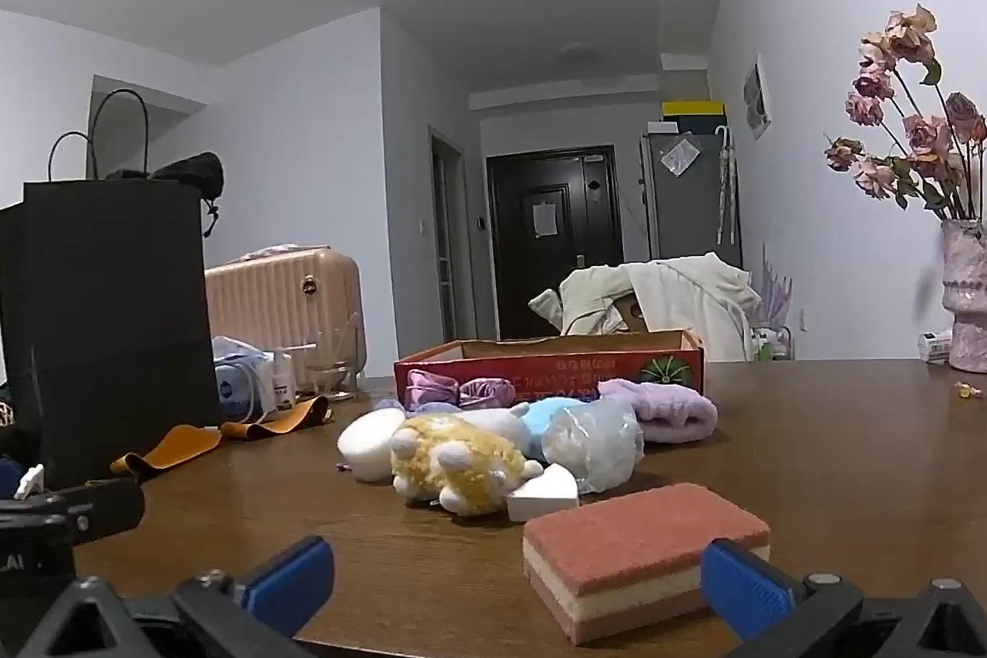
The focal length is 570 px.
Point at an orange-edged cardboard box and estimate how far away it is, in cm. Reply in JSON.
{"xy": [545, 366], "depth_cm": 56.7}
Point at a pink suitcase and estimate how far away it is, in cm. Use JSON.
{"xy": [288, 298], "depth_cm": 84.7}
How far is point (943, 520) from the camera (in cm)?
26.7
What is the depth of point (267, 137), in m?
2.969
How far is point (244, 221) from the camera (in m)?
3.109
